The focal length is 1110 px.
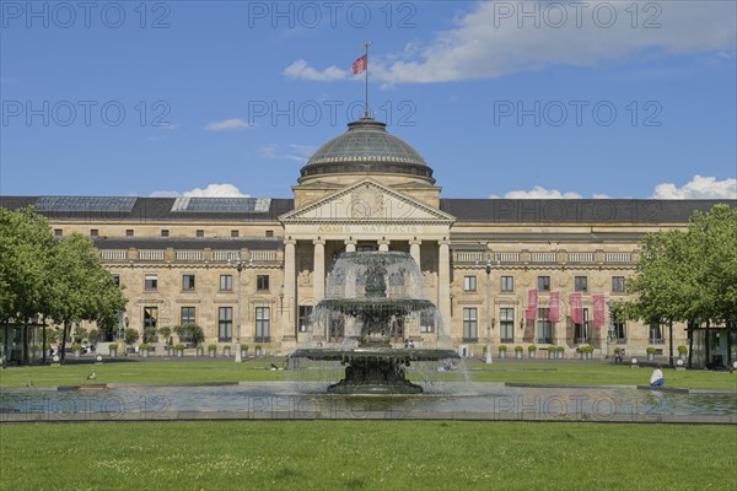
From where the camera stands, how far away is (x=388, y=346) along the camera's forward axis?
3709 centimetres

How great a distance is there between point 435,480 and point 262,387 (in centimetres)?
2522

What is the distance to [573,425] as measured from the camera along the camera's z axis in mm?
24359

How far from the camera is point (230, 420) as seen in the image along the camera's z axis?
24.5 metres

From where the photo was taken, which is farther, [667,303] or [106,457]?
[667,303]

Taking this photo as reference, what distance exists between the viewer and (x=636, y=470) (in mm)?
17828

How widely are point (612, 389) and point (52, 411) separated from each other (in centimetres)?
2154

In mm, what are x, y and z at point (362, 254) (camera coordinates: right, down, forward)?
(-192, 321, 38812)

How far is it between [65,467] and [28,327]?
5812 centimetres

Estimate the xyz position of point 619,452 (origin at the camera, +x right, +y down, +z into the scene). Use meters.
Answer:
(4.47, 3.68, 19.84)

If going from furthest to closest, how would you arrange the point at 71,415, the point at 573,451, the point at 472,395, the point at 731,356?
the point at 731,356 → the point at 472,395 → the point at 71,415 → the point at 573,451

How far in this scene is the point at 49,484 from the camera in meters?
16.2

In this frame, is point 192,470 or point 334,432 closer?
point 192,470

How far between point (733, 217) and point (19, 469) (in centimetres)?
6729

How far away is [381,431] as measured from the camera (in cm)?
2273

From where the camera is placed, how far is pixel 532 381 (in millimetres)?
46875

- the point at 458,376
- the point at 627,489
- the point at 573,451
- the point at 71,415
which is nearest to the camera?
the point at 627,489

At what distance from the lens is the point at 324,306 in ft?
121

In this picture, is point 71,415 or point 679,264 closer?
point 71,415

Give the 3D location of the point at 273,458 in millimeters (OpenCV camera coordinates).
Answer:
(-1586, 3552, 18578)

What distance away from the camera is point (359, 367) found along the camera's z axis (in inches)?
1432

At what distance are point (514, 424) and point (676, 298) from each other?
4899 centimetres

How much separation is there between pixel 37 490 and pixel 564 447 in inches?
372
